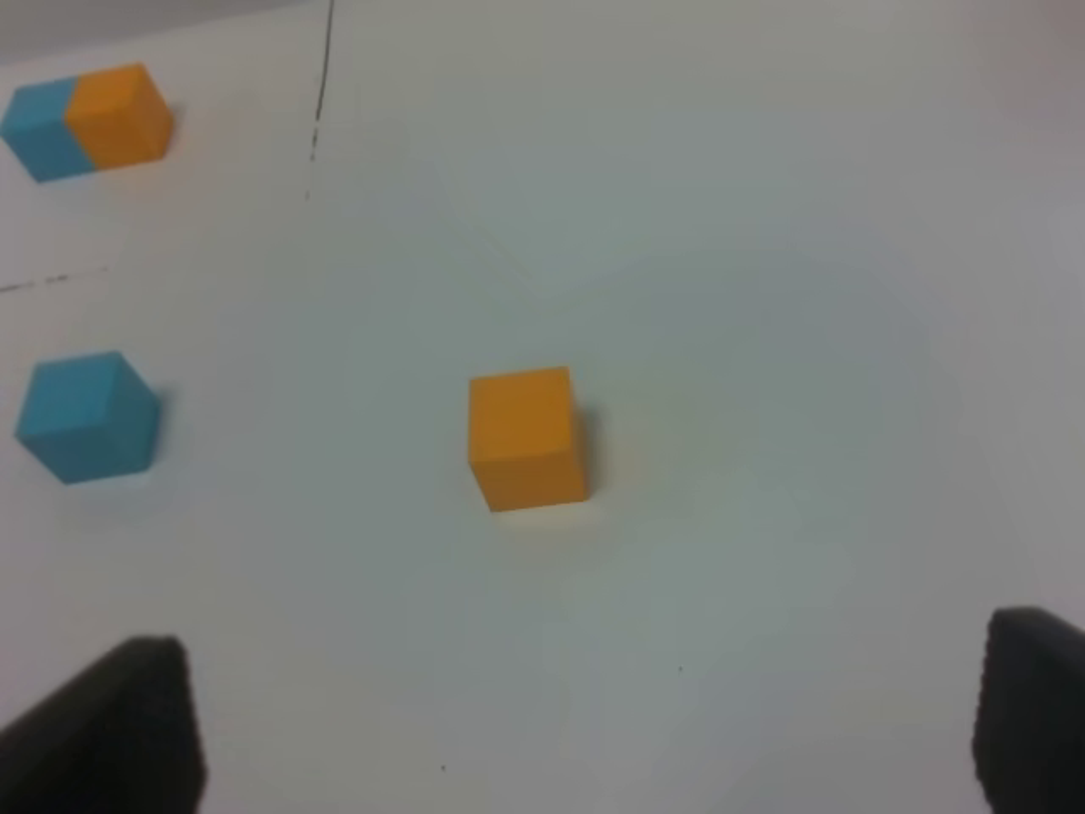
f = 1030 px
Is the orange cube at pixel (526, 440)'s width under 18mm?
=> no
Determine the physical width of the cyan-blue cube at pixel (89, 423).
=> Probably around 51mm.
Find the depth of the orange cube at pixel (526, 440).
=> I'd estimate 331mm.
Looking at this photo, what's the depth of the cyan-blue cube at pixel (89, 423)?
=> 360mm.
